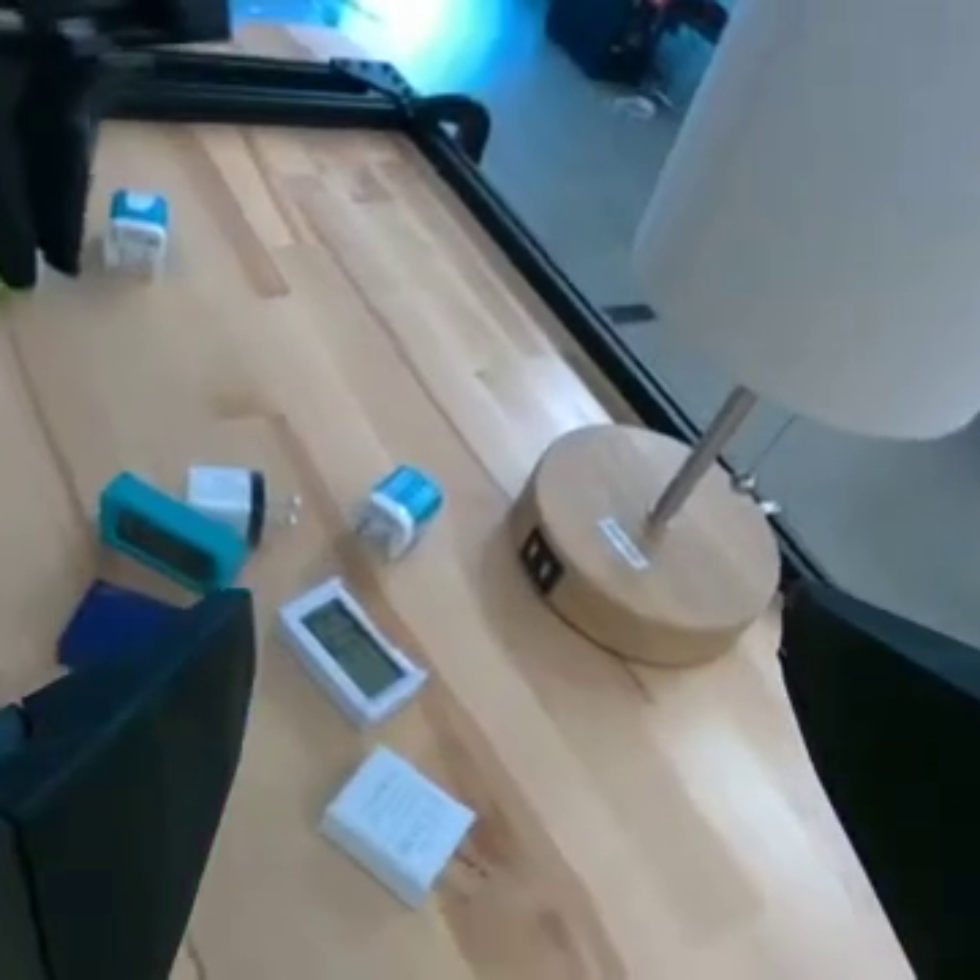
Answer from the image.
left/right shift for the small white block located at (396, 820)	Left 32 millimeters.
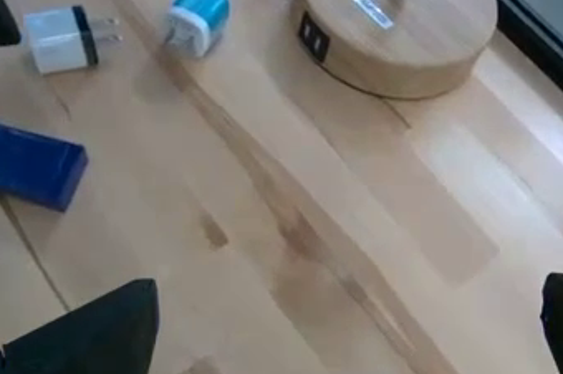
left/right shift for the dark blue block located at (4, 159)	Left 168 millimeters.
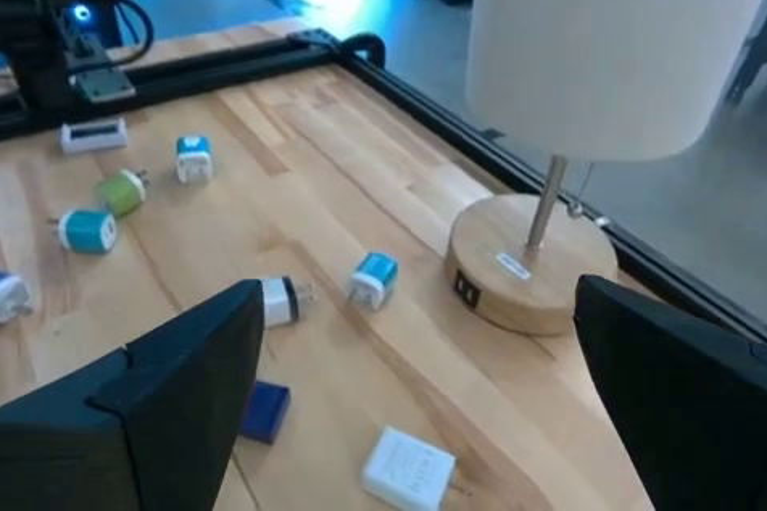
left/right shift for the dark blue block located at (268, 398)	Left 84 millimeters.
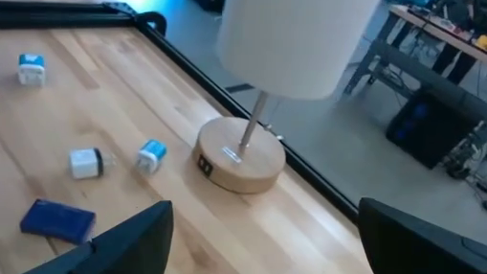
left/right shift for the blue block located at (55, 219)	Left 204 millimeters.
